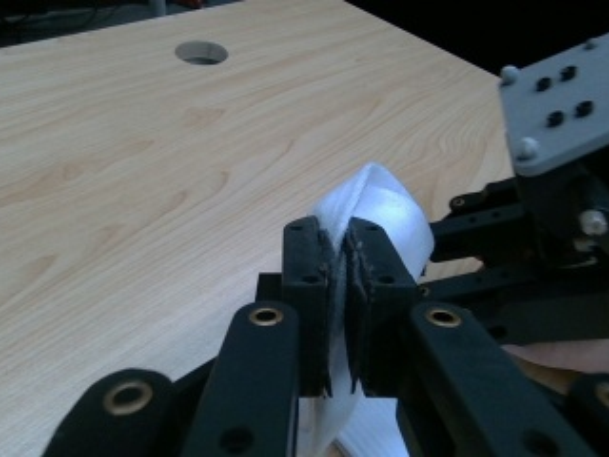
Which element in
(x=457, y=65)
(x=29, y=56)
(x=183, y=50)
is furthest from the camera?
(x=457, y=65)

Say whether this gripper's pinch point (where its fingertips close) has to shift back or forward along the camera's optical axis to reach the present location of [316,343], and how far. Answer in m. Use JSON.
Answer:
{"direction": "back", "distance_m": 0.032}

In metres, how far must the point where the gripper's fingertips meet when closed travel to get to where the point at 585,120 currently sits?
0.085

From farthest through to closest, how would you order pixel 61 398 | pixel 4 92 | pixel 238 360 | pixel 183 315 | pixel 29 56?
pixel 29 56 → pixel 4 92 → pixel 183 315 → pixel 61 398 → pixel 238 360

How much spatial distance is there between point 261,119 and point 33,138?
16.3 cm

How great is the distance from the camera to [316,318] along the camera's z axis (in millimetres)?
81

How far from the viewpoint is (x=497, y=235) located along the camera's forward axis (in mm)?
190

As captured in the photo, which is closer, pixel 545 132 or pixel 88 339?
pixel 545 132

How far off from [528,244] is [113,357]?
19.4 cm

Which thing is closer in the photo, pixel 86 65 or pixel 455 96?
pixel 86 65

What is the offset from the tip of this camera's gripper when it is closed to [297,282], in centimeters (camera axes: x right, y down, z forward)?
(-0.7, 0.3, -3.2)

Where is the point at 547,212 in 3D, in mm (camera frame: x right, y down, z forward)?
(81, -5, 140)

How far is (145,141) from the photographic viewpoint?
11.41 inches

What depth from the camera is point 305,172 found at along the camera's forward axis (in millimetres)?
296

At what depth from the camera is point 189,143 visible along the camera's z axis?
296mm

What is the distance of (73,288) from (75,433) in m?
0.178

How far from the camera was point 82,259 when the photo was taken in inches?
8.53

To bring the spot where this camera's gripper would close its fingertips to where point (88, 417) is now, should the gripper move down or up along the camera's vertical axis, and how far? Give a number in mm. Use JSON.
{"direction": "down", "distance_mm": 17}

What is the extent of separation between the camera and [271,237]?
0.250 metres

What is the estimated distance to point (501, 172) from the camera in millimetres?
333

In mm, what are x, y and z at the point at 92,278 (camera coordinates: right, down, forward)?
(-111, 26, 210)

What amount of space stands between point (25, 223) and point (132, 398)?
0.215 metres

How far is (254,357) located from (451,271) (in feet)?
0.703

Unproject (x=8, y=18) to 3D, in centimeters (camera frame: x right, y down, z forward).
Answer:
(-112.3, -79.9, 151.5)

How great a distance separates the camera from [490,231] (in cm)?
19.0

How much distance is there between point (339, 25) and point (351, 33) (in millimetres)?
20

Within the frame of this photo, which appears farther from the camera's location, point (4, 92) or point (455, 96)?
point (455, 96)
